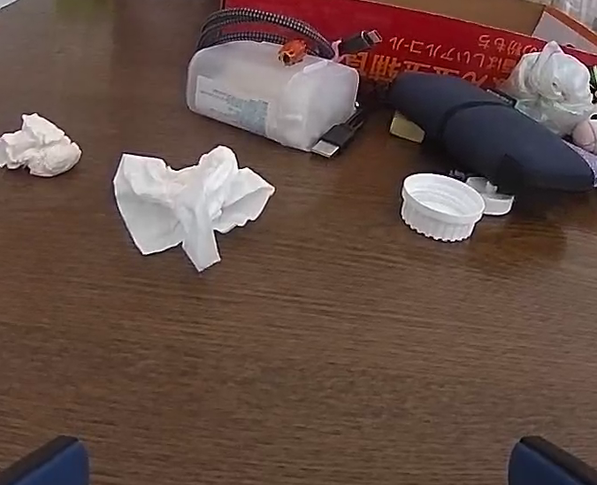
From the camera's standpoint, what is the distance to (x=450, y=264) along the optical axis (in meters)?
0.291

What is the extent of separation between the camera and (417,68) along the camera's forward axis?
45.1 centimetres

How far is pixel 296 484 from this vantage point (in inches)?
7.04

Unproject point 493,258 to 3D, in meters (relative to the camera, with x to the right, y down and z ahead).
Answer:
(0.091, 0.007, 0.301)

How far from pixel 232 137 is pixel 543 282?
7.35 inches

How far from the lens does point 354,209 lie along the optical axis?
321 millimetres

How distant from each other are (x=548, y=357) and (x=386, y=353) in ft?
0.223

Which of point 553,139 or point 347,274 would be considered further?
point 553,139

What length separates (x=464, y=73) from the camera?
0.453 m

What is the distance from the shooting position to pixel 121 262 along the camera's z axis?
0.838ft

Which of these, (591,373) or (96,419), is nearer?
(96,419)

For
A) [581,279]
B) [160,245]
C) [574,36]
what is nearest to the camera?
[160,245]

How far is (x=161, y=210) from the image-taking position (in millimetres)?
269

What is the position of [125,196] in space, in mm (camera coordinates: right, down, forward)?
(-77, -21, 286)

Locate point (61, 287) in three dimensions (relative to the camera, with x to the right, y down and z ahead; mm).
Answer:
(-89, 16, 237)

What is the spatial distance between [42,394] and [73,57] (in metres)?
0.338

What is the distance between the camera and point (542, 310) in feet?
0.892

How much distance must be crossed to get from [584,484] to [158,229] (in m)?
0.204

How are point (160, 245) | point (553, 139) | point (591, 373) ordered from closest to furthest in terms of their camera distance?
point (591, 373), point (160, 245), point (553, 139)

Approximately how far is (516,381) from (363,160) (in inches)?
6.86

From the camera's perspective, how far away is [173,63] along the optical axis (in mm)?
471

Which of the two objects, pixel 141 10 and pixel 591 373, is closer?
pixel 591 373
